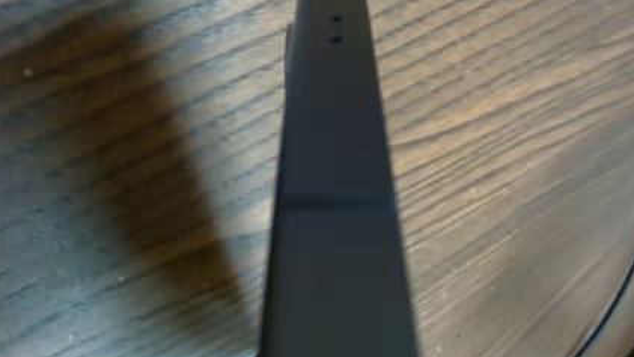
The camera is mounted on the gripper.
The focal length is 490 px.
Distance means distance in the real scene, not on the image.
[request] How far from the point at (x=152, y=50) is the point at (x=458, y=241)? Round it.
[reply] 16 centimeters
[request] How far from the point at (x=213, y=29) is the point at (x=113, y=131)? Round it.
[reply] 3 centimeters
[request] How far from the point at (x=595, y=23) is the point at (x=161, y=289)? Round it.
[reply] 21 centimeters
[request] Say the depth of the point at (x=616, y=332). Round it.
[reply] 43 centimeters
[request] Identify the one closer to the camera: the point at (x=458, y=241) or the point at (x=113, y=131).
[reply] the point at (x=113, y=131)
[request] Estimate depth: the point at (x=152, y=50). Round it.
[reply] 12 centimeters
